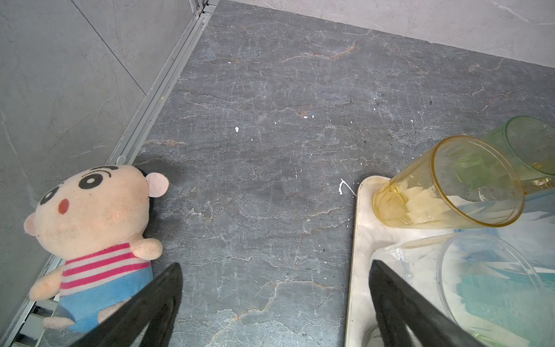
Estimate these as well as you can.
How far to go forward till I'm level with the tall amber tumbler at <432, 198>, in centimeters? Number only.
8.8
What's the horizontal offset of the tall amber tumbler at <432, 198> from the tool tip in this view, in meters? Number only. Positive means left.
-0.147
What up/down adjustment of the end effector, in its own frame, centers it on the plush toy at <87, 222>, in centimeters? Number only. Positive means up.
-5.5
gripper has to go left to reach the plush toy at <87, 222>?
yes
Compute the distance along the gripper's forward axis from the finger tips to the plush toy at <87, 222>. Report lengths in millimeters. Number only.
97
